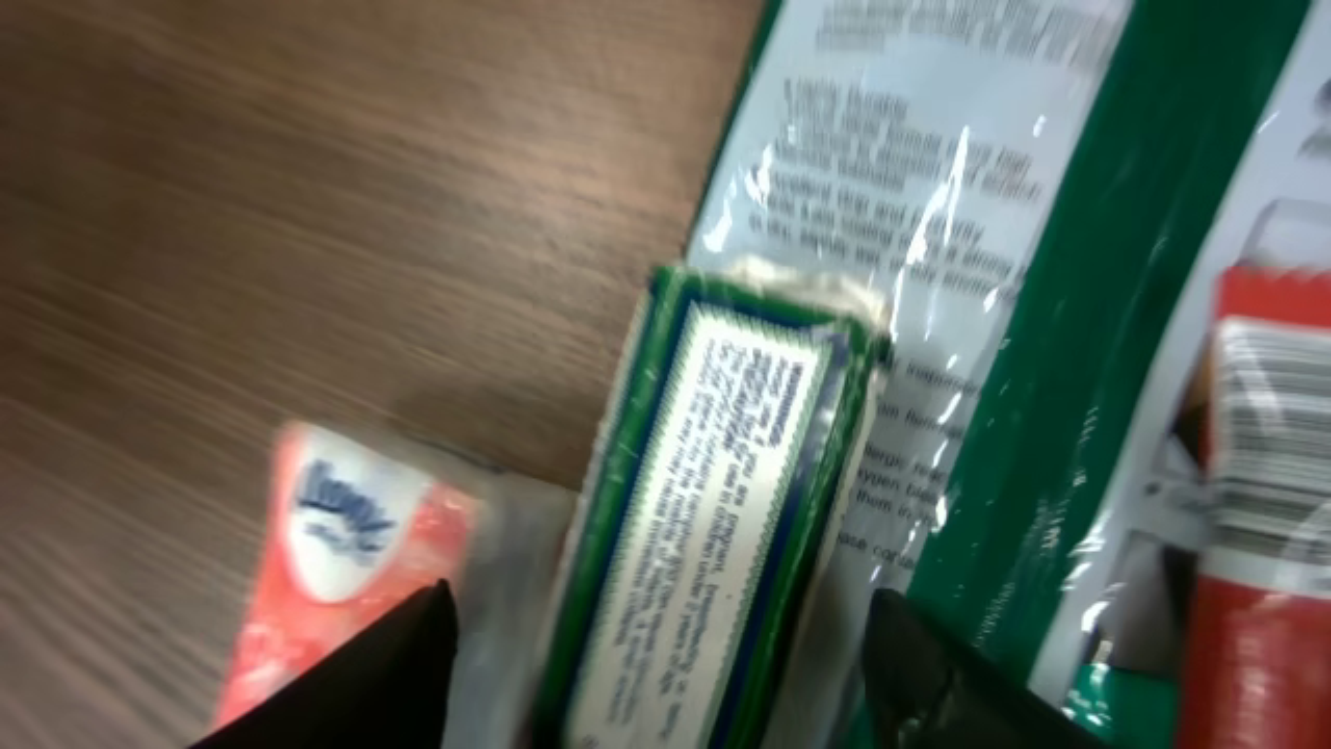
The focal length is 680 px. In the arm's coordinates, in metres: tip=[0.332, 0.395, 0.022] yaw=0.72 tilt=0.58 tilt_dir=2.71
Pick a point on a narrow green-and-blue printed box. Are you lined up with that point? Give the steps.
Narrow green-and-blue printed box: at (708, 500)
Where the gripper would land: (657, 620)
Error right in the image ≈ 0.009 m
Error up in the image ≈ 0.018 m
Image right, in the arm's axes = (cos(yaw), sin(yaw)) = (cos(0.72), sin(0.72)) = (0.752, 0.659)
Image up, in the arm's axes = (-sin(yaw), cos(yaw)) = (-0.659, 0.752)
Move = error right × image right + error up × image up = 0.009 × (0.752, 0.659) + 0.018 × (-0.659, 0.752) = (-0.005, 0.019) m
New position = tip + move = (0.332, 0.395) + (-0.005, 0.019) = (0.327, 0.414) m
Length of the move = √((-0.005)² + 0.019²) = 0.01965 m
Lined up (within 0.02 m)? 0.01965 < 0.02, so yes
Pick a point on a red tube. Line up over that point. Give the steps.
Red tube: at (1259, 523)
Where the gripper would land: (657, 620)
Error right in the image ≈ 0.075 m
Error up in the image ≈ 0.016 m
Image right, in the arm's axes = (cos(yaw), sin(yaw)) = (cos(0.72), sin(0.72)) = (0.752, 0.659)
Image up, in the arm's axes = (-sin(yaw), cos(yaw)) = (-0.659, 0.752)
Move = error right × image right + error up × image up = 0.075 × (0.752, 0.659) + 0.016 × (-0.659, 0.752) = (0.046, 0.061) m
New position = tip + move = (0.332, 0.395) + (0.046, 0.061) = (0.378, 0.456) m
Length of the move = √(0.046² + 0.061²) = 0.076 m
Lined up before moving (within 0.02 m)? 0.076 ≥ 0.02, so no
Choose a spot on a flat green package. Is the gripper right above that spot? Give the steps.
Flat green package: at (1040, 313)
Where the gripper would land: (657, 620)
Error right in the image ≈ 0.054 m
Error up in the image ≈ 0.045 m
Image right, in the arm's axes = (cos(yaw), sin(yaw)) = (cos(0.72), sin(0.72)) = (0.752, 0.659)
Image up, in the arm's axes = (-sin(yaw), cos(yaw)) = (-0.659, 0.752)
Move = error right × image right + error up × image up = 0.054 × (0.752, 0.659) + 0.045 × (-0.659, 0.752) = (0.011, 0.069) m
New position = tip + move = (0.332, 0.395) + (0.011, 0.069) = (0.343, 0.464) m
Length of the move = √(0.011² + 0.069²) = 0.070 m
Lined up (within 0.02 m)? 0.070 ≥ 0.02, so no
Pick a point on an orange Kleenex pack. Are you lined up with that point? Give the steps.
Orange Kleenex pack: at (323, 550)
Where the gripper would land: (657, 620)
Error right in the image ≈ -0.059 m
Error up in the image ≈ 0.007 m
Image right, in the arm's axes = (cos(yaw), sin(yaw)) = (cos(0.72), sin(0.72)) = (0.752, 0.659)
Image up, in the arm's axes = (-sin(yaw), cos(yaw)) = (-0.659, 0.752)
Move = error right × image right + error up × image up = -0.059 × (0.752, 0.659) + 0.007 × (-0.659, 0.752) = (-0.049, -0.034) m
New position = tip + move = (0.332, 0.395) + (-0.049, -0.034) = (0.283, 0.361) m
Length of the move = √((-0.049)² + (-0.034)²) = 0.060 m
Lined up (within 0.02 m)? 0.060 ≥ 0.02, so no
